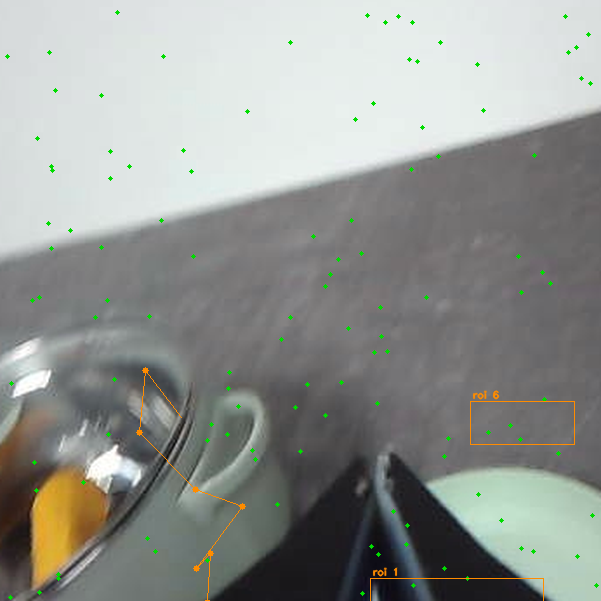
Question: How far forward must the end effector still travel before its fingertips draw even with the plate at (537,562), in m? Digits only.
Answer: 0.226

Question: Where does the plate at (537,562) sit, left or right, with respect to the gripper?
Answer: right

